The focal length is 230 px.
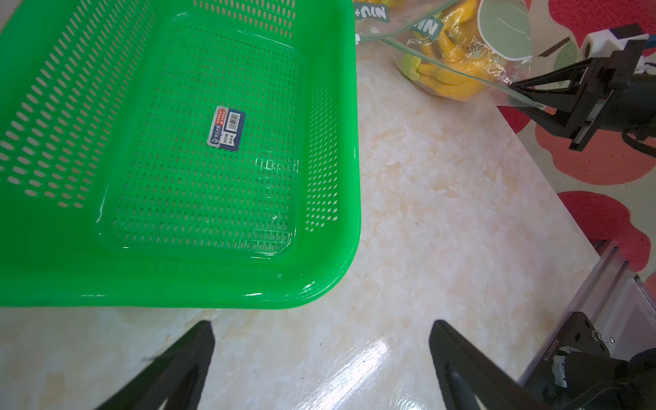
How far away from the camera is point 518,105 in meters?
0.308

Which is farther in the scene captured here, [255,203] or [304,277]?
[255,203]

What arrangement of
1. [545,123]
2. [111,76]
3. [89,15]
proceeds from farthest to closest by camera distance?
[545,123], [111,76], [89,15]

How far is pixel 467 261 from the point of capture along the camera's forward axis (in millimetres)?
336

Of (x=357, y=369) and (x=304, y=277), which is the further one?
(x=357, y=369)

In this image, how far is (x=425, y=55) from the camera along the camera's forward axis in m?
0.339

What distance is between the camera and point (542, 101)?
0.272m

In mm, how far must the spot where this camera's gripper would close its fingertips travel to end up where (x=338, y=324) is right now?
178

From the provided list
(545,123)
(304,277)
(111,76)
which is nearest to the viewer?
(304,277)

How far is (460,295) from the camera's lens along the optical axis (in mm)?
315

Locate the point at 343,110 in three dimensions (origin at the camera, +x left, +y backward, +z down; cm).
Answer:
(-1.8, -22.4, -8.3)

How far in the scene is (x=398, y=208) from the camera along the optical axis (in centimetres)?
32.9

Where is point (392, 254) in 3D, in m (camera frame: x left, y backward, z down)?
(-0.090, -0.303, 0.066)

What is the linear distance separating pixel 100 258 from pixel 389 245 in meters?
0.305

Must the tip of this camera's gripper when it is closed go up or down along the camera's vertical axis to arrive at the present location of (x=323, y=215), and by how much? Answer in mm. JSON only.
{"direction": "up", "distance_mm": 37}

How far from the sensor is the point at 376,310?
0.273 metres

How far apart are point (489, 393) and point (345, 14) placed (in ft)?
1.110

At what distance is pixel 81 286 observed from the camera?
0.423 ft

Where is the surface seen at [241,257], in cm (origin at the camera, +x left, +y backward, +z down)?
(8.8, -24.3, 5.6)

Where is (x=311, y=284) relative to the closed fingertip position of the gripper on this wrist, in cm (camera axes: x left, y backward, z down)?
(1.0, -7.7, 0.8)

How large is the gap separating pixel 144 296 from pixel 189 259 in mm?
96

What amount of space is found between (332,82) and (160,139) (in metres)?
0.202

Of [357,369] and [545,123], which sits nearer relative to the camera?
[357,369]

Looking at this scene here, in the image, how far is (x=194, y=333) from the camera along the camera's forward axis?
0.083 metres

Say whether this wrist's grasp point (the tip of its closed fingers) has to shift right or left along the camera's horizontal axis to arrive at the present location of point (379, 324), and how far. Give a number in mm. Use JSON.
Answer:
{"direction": "right", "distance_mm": 64}

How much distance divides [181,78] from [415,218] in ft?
1.165

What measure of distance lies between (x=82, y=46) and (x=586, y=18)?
2.343 ft
